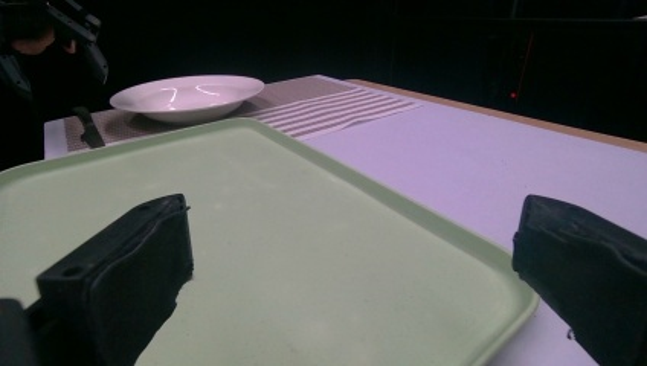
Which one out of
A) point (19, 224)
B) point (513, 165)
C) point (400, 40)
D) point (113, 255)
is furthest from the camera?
point (400, 40)

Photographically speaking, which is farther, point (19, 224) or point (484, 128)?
point (484, 128)

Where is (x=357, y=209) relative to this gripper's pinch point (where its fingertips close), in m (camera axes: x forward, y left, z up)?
(0.151, -0.019, -0.015)

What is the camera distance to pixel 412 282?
0.644 feet

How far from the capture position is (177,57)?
0.774 metres

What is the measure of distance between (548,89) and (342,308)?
3.803 ft

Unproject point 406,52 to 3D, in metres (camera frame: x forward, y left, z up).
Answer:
(1.312, -0.332, 0.516)

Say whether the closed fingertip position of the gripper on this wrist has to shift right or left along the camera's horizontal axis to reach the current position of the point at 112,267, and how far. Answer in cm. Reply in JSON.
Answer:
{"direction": "left", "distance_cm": 4.6}

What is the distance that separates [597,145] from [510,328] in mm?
334

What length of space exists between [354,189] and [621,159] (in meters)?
0.290

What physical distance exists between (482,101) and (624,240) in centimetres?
127.3

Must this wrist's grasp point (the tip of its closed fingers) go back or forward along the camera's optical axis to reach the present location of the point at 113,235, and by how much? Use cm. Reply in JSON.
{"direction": "back", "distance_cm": 4.6}

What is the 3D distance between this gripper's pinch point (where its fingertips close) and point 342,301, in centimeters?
9.6

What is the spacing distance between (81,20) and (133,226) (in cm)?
46.3

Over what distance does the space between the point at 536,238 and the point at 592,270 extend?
0.013m

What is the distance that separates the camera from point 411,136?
408mm

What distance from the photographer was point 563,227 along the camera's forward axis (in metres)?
0.072

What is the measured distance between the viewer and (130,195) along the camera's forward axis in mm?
289

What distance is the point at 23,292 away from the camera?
194 mm

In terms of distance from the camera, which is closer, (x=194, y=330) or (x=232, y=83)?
(x=194, y=330)

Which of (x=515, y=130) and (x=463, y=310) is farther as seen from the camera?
(x=515, y=130)

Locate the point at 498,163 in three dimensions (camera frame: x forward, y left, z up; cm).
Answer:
(34.0, -18.0, 1.9)

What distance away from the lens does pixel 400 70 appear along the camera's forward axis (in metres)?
1.360

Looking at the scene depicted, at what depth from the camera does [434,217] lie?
233mm

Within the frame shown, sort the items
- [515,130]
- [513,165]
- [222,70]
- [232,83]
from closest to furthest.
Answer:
[513,165] < [515,130] < [232,83] < [222,70]

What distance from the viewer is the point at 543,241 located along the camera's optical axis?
0.077 m

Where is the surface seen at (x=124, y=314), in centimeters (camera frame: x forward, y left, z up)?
(6.2, 3.7, -2.5)
